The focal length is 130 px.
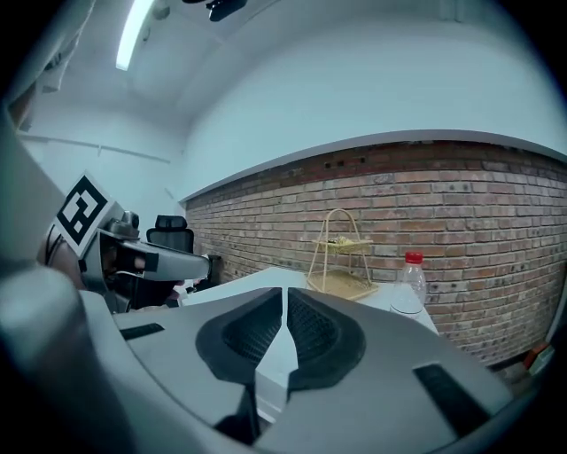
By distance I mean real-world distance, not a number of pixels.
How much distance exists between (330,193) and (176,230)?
1.55 meters

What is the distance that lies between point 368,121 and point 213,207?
1.54 meters

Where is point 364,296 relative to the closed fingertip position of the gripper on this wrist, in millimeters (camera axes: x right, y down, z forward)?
(317, 232, 331)

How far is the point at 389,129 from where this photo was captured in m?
0.42

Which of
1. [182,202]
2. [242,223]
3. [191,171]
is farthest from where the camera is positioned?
[182,202]

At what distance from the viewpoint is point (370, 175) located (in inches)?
23.35

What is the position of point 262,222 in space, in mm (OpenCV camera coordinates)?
(-162, -7, 982)

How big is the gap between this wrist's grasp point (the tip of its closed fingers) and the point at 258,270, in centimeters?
95.7

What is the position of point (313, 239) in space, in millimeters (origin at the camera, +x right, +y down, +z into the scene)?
(165, 97, 761)

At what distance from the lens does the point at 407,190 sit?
49.6cm

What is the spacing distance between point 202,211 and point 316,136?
1.62 m

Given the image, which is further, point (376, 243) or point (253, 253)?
point (253, 253)

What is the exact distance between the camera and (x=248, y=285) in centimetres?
58.6

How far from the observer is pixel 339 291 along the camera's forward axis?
1.531ft

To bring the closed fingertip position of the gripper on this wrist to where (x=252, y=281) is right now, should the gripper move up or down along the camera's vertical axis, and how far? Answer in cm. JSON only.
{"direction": "down", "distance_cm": 24.2}

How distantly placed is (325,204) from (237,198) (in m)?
0.80

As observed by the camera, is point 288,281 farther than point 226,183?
No

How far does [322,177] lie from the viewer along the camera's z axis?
0.74 m

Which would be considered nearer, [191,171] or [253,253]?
[253,253]

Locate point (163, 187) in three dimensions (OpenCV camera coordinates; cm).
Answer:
(-203.1, -59.6, 176.3)

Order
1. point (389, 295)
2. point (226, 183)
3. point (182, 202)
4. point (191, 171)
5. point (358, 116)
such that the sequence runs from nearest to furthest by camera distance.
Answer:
1. point (389, 295)
2. point (358, 116)
3. point (226, 183)
4. point (191, 171)
5. point (182, 202)

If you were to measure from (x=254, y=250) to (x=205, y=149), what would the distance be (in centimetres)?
137.8

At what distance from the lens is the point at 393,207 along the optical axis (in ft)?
1.75

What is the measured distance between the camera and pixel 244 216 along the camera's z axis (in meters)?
1.10

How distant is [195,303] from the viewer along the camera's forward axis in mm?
391

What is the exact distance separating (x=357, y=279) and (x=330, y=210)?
0.37m

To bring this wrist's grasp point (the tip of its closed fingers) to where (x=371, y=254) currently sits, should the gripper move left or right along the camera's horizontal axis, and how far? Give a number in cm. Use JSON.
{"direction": "right", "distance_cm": 43.4}
